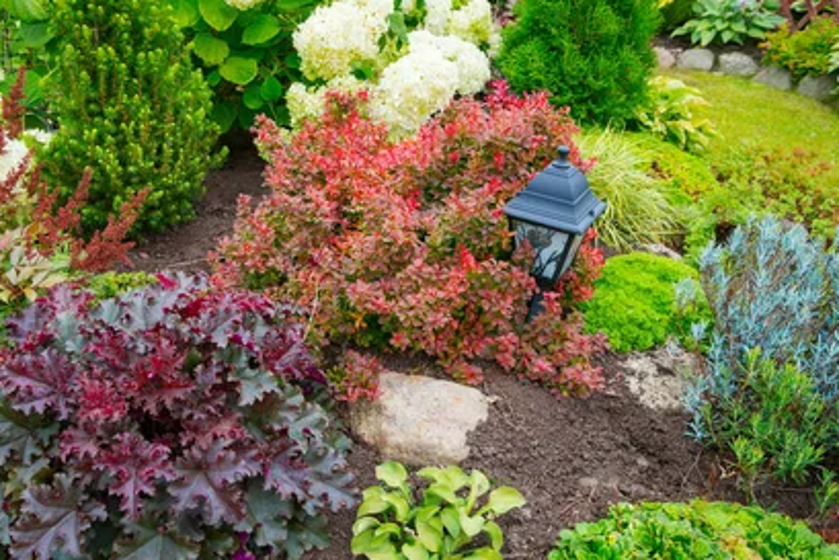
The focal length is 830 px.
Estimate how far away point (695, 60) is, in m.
7.90
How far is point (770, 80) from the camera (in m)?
7.52
